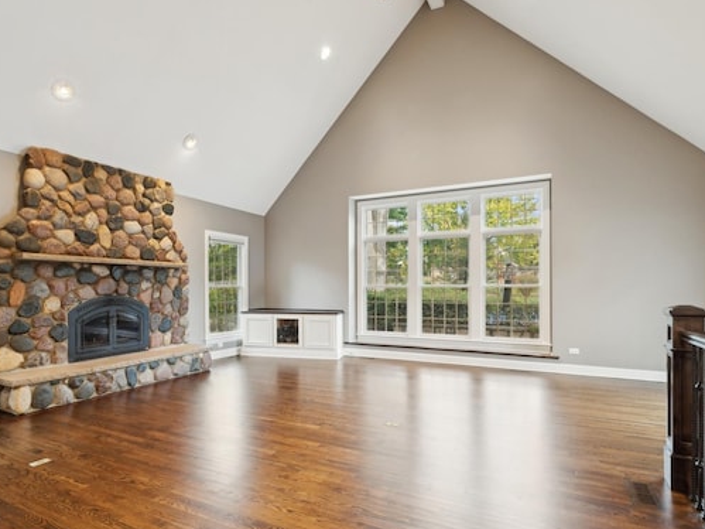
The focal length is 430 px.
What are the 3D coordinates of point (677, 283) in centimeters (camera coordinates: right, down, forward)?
(388, 23, 530)

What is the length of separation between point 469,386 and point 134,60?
5.02 m

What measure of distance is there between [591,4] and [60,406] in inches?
251

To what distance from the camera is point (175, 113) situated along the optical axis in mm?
5199

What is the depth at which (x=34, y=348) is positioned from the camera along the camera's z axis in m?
4.42

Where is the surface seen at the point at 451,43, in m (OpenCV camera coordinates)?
(1.43, -3.22, 6.46)

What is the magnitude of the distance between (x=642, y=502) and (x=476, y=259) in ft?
14.4

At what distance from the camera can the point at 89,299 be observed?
4.99 meters

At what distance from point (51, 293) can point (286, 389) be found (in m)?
2.75

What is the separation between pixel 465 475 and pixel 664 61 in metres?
4.13

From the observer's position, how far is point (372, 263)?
292 inches

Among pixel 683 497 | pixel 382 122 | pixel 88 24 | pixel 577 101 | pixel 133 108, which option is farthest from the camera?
pixel 382 122

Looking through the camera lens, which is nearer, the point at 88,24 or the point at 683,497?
the point at 683,497

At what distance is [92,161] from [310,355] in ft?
13.3

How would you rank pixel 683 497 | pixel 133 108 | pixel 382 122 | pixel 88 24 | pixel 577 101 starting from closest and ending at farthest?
pixel 683 497, pixel 88 24, pixel 133 108, pixel 577 101, pixel 382 122

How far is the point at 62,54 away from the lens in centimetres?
394

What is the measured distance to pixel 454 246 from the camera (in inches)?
267

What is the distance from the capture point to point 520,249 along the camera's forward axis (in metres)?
6.29

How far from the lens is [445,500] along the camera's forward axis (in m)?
2.41

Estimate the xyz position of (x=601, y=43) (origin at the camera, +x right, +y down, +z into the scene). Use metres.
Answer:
(2.59, -2.30, 4.66)

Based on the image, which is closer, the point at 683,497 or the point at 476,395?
the point at 683,497

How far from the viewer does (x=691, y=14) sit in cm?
340

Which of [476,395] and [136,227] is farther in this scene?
[136,227]
